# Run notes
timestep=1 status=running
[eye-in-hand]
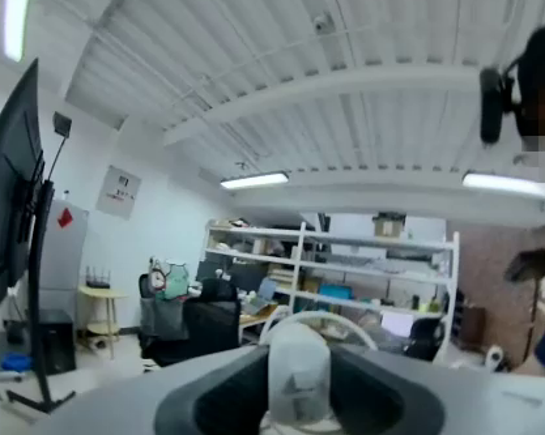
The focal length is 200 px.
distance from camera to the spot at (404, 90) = 136 cm
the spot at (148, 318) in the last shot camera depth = 133 cm
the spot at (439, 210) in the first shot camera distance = 223 cm
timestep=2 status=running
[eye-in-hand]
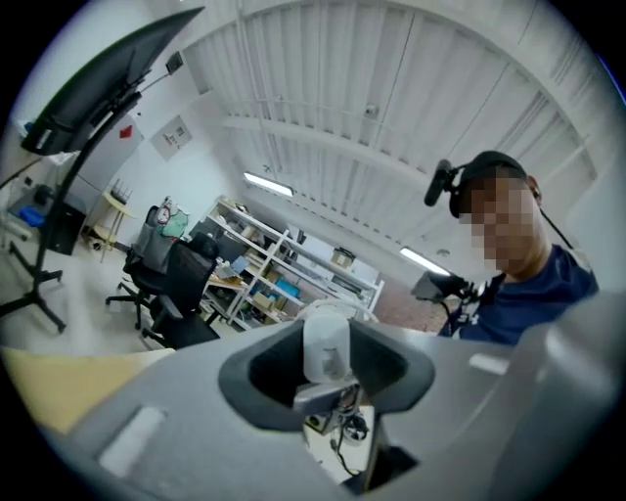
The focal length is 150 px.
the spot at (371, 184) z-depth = 198 cm
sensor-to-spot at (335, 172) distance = 214 cm
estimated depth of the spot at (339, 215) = 300 cm
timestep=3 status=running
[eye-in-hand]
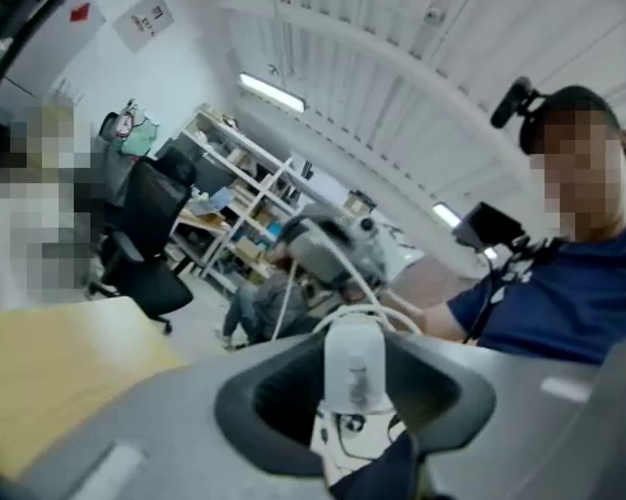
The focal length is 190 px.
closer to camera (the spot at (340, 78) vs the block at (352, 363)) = the block at (352, 363)
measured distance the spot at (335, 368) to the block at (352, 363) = 1 cm
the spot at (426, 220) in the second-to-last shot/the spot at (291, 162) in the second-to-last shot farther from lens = the spot at (291, 162) in the second-to-last shot
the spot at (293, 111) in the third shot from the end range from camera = 202 cm
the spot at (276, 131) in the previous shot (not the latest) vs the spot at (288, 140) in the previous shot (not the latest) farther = the spot at (288, 140) in the previous shot (not the latest)
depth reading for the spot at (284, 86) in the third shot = 241 cm
